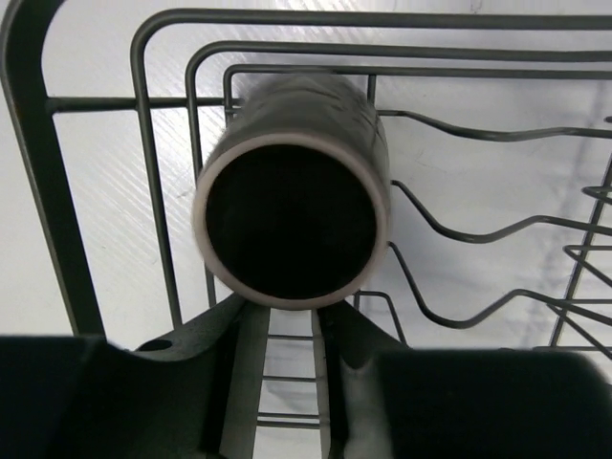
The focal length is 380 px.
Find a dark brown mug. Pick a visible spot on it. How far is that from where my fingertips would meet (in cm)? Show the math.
Where the fingertips would meet: pixel (289, 276), depth ≈ 14.9 cm
Dark brown mug: pixel (292, 214), depth ≈ 9.6 cm
Forward = object depth - fingertip depth = 9.6 - 14.9 = -5.3 cm
Right of the fingertips ≈ 0.3 cm
Down from the fingertips ≈ -2.2 cm
Straight-line distance = sqrt(forward^2 + right^2 + down^2) = sqrt((-5.3)^2 + 0.3^2 + (-2.2)^2) = 5.7 cm
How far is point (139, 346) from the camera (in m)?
0.072
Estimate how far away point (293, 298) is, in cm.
9.8
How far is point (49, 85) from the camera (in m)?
0.183
